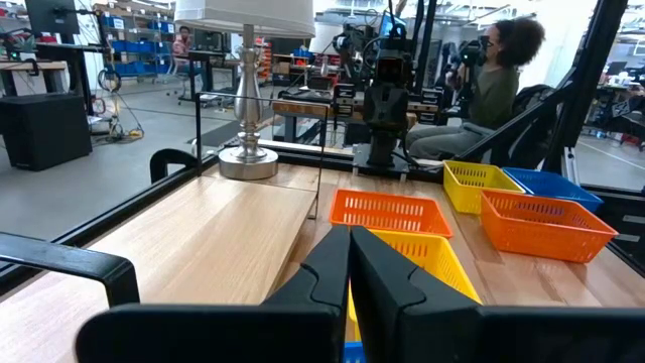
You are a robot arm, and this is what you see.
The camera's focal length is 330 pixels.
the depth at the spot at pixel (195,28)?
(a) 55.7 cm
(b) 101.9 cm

(a)

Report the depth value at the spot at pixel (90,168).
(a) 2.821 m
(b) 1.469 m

(a)

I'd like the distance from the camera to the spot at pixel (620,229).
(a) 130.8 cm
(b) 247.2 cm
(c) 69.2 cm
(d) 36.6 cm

(c)

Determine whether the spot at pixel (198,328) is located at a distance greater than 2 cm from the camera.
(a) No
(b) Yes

(b)

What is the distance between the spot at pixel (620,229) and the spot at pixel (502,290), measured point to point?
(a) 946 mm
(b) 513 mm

(b)

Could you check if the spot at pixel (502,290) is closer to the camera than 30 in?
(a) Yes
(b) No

(a)

